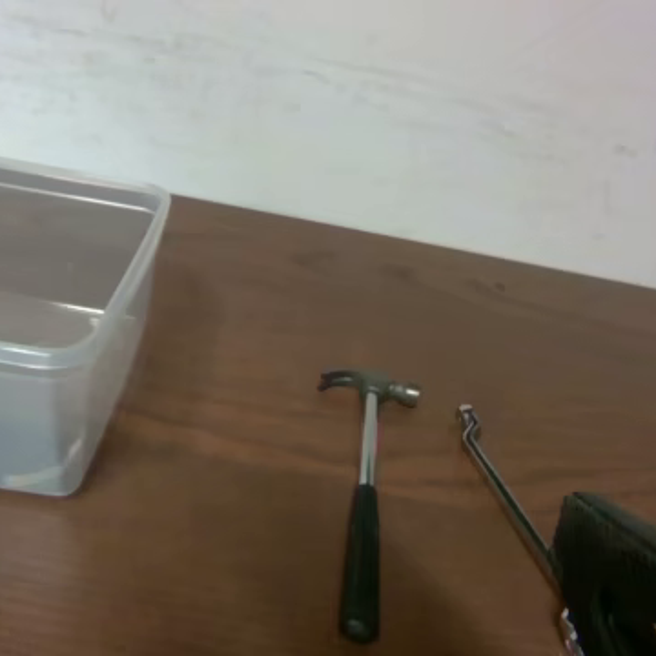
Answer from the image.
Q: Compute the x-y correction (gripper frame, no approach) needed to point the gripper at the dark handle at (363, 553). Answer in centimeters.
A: right 4.7, down 15.1
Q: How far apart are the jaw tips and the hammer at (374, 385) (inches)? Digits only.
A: 12.3
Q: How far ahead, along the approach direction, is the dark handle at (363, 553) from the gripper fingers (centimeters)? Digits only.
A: 14.6
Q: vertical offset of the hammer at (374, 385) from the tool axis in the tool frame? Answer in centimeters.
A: down 13.1
